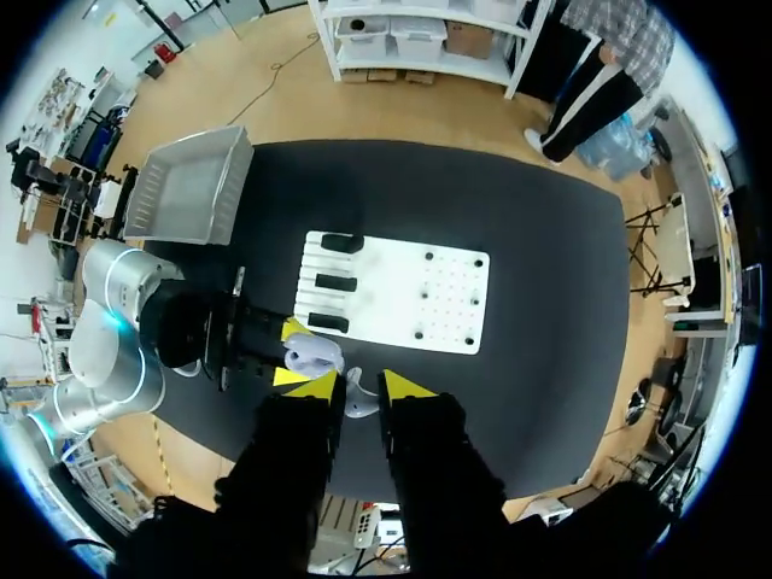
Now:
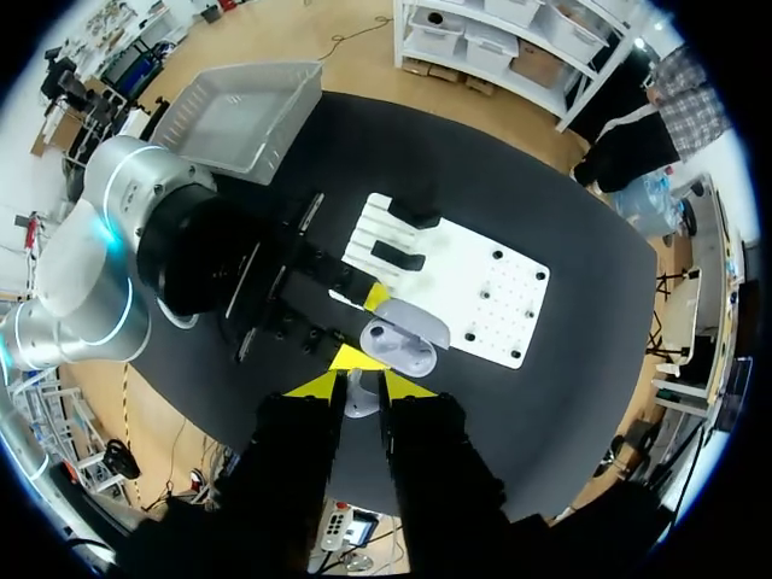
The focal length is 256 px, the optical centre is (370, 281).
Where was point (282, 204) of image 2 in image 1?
[243, 258]
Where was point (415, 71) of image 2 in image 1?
[355, 80]
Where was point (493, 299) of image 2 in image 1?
[434, 297]
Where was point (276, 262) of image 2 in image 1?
[225, 321]
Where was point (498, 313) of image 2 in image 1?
[442, 308]
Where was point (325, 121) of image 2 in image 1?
[260, 174]
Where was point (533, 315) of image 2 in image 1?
[479, 301]
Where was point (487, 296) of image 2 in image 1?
[426, 296]
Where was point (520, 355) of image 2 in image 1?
[474, 341]
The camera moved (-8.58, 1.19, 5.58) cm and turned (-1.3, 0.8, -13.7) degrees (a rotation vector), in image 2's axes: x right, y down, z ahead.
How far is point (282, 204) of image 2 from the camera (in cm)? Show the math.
In image 1: (243, 258)
Lens distortion: too large to triangulate
Depth: about 36.2 cm
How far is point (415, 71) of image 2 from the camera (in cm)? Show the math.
In image 1: (355, 80)
Lens distortion: too large to triangulate
Depth: about 119.6 cm
